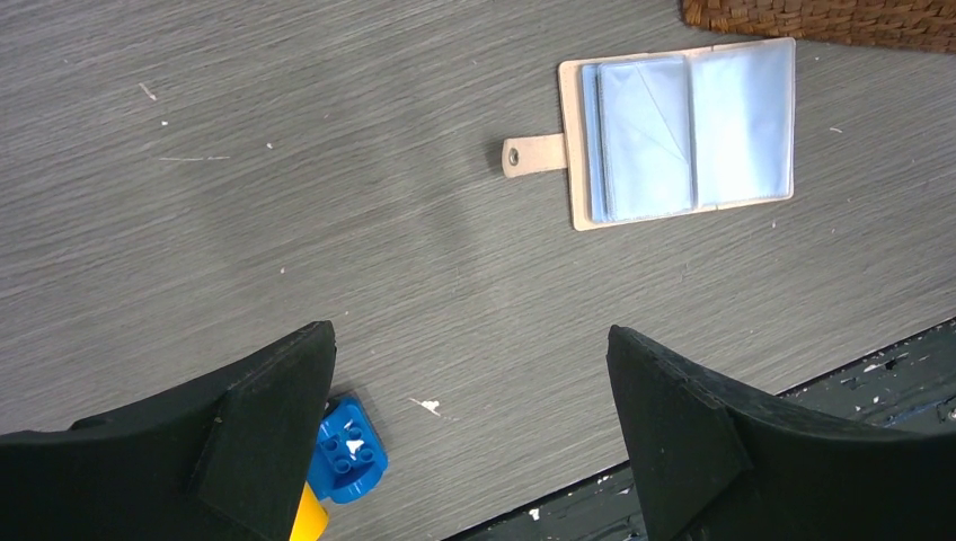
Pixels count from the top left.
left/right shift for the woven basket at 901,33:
27.2 centimetres right
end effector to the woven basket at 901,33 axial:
23.0 centimetres
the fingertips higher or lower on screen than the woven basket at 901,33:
lower
